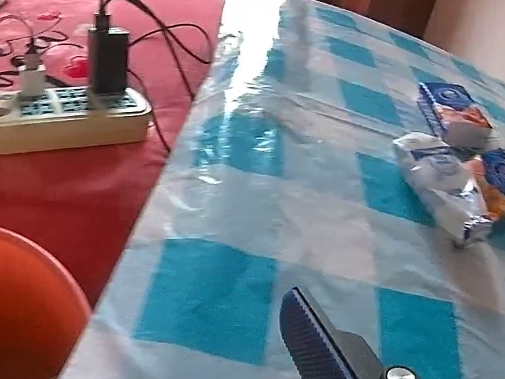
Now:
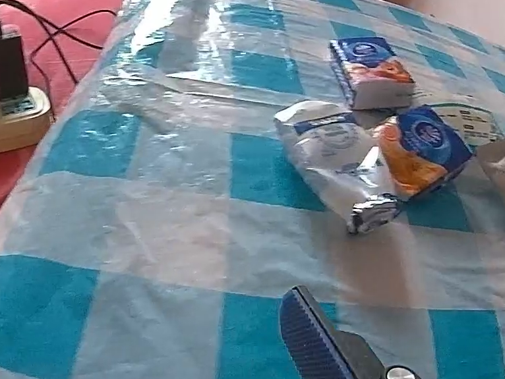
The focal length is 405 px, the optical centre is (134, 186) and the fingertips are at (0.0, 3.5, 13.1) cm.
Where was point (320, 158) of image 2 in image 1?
[434, 181]
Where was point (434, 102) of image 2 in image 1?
out of view
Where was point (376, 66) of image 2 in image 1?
[462, 110]
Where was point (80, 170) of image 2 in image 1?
[240, 166]
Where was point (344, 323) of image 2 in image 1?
[459, 318]
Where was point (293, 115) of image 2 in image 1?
[407, 142]
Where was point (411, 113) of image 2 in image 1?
[489, 154]
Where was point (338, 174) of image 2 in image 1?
[449, 196]
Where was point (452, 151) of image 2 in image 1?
out of view
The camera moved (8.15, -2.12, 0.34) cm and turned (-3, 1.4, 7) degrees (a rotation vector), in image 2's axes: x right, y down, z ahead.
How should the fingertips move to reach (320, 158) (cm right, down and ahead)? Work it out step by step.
Match in image 1: (434, 181)
Lens distortion: too large to triangulate
Estimated depth ≈ 20.4 cm
Right of the camera ≈ 10.2 cm
Down from the camera ≈ -1.5 cm
From the fingertips = (right, down, depth) − fingertips = (10.2, -1.5, 20.4) − (0.0, 3.5, 13.1) = (10.2, -5.0, 7.3) cm
If I closed now, would that point be between the fingertips? no
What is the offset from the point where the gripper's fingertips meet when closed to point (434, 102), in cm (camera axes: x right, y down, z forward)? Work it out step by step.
Match in image 1: out of view, so can't triangulate
Estimated depth ≈ 23.8 cm
Right of the camera ≈ 22.6 cm
Down from the camera ≈ -6.3 cm
From the fingertips = (right, down, depth) − fingertips = (22.6, -6.3, 23.8) − (0.0, 3.5, 13.1) = (22.6, -9.8, 10.7) cm
If I closed now, would that point be between the fingertips? no
